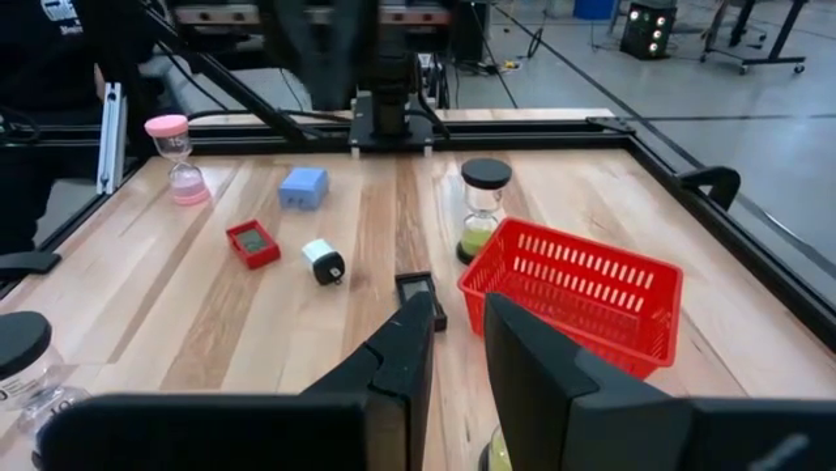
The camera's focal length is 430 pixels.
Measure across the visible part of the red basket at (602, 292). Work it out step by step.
Actual size ~ 15.3 cm
Opposite edges: (468, 269), (677, 324)
Size in pixels = sqrt((677 - 468)**2 + (324 - 269)**2) = 216 px
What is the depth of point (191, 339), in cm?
35.4
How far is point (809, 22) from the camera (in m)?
4.807
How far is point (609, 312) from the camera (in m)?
0.381
